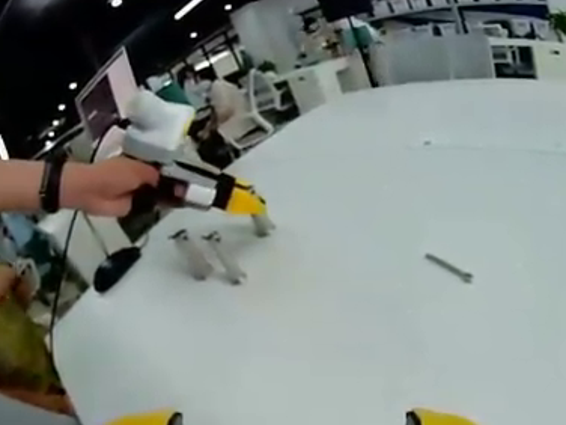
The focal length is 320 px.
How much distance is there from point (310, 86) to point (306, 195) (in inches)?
124.19

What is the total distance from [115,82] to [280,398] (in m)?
0.851

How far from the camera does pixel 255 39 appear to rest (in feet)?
16.009

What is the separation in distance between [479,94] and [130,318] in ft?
2.886

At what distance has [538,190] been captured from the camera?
27.9 centimetres

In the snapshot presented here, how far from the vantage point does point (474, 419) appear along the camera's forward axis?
5.10 inches

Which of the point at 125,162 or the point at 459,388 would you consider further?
the point at 125,162

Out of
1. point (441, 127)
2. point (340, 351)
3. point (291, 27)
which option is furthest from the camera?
point (291, 27)

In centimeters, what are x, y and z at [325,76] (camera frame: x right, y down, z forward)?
(46.8, -155.1, 334.6)

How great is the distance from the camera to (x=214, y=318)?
30.2cm

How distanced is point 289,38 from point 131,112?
5.446 metres

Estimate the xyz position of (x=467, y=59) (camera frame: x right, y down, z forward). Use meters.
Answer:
(0.589, -0.537, 0.839)

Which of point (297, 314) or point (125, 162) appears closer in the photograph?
point (297, 314)

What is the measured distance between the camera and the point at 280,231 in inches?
15.87

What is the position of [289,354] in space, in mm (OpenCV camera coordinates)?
(5, 109, 229)

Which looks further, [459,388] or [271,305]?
[271,305]

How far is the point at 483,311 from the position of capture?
0.629 feet

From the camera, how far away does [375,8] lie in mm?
4360

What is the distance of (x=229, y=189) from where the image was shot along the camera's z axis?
36.3 cm

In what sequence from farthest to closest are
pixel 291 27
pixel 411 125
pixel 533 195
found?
pixel 291 27, pixel 411 125, pixel 533 195

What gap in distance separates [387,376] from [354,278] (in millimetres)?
108

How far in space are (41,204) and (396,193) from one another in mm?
414

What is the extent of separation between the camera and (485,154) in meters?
0.388
